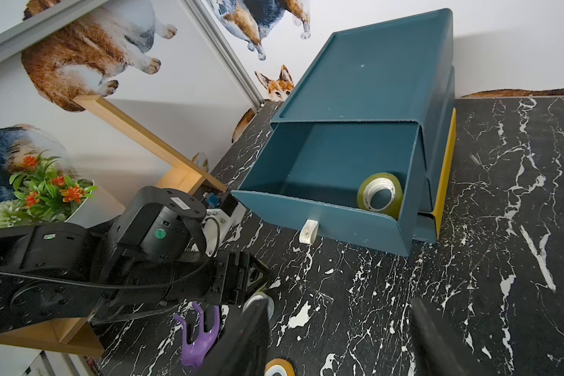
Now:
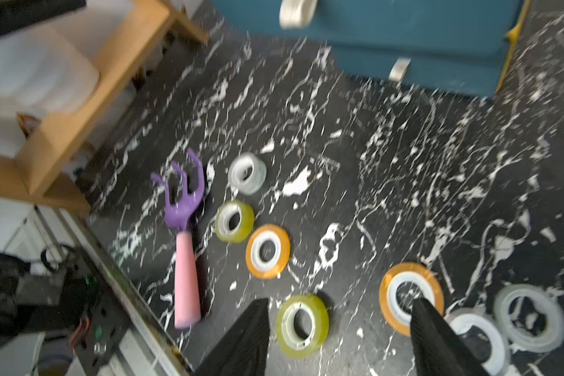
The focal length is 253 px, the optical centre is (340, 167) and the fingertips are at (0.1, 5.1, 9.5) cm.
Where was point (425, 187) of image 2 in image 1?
[398, 316]
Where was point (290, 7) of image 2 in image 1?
[305, 236]
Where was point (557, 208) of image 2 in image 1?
[488, 330]
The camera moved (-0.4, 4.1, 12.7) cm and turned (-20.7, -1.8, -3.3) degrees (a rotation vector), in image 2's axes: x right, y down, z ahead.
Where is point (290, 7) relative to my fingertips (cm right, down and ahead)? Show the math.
In image 1: (305, 236)
Lens distortion: small, but non-square pixels can throw off triangulation
Depth ≈ 12.2 cm
Right of the camera ≈ -2.4 cm
Down from the camera ≈ -7.2 cm
From the fingertips = (right, down, depth) − fingertips = (-2.4, -7.2, 12.2) − (0.1, 5.1, 9.5) = (-2.5, -12.3, 2.7) cm
Between the fingers? no
